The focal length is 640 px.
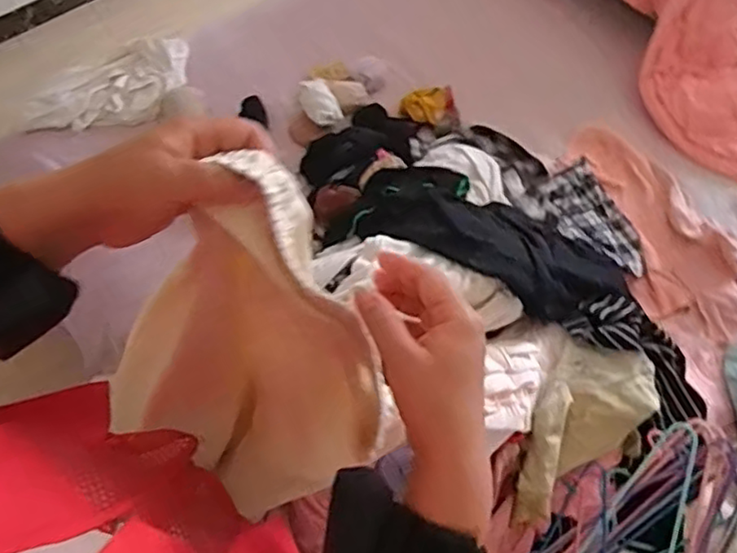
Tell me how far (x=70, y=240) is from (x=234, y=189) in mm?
114

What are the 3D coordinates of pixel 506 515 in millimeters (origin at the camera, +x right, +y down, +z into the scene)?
(189, 329, 894)

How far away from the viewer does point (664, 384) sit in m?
0.950

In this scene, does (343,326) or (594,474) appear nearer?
(343,326)

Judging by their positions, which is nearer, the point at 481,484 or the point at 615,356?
the point at 481,484

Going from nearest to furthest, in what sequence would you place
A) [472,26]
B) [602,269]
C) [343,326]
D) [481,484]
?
[481,484] < [343,326] < [602,269] < [472,26]

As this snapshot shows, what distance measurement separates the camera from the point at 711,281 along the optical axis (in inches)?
43.59

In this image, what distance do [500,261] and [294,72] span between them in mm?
666

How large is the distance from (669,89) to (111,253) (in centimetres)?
105.0

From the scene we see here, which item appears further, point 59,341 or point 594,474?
point 59,341

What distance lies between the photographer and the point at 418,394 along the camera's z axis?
1.278 feet

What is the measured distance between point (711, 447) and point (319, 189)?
697 mm

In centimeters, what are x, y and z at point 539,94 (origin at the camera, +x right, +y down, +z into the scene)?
(35.2, -37.5, 133.3)

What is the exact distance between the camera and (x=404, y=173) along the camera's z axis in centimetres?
106.1

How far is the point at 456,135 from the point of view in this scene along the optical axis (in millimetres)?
1146

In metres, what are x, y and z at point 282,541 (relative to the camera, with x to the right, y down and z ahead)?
(-0.065, 0.201, 0.487)

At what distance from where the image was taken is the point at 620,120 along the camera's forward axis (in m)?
1.304

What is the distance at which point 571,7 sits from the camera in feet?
4.399

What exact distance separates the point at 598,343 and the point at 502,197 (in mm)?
289

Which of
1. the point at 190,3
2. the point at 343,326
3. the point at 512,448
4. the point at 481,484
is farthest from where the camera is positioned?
the point at 190,3

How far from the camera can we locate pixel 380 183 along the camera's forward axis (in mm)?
1054

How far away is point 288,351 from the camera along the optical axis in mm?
507

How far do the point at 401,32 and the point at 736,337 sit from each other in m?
0.839
